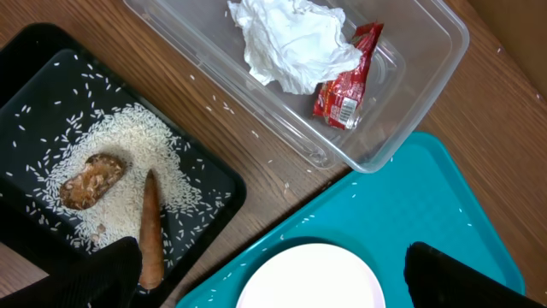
Along the tool axis, the crumpled white napkin @ (291, 43) sits beyond the tool tip by 0.252 m.
The along-axis distance from the fingertips to the lumpy brown scrap @ (93, 179) works out to 0.169 m.
Per the wrist feed, pointing the jaws at the crumpled white napkin @ (291, 43) needs a move up.
To bring the jaws onto the red-and-white wrapper @ (347, 81) vertically in the wrist view, the gripper should travel 0.005 m up.
The long brown scrap @ (151, 226) sits 0.242 m from the gripper's fingertips.
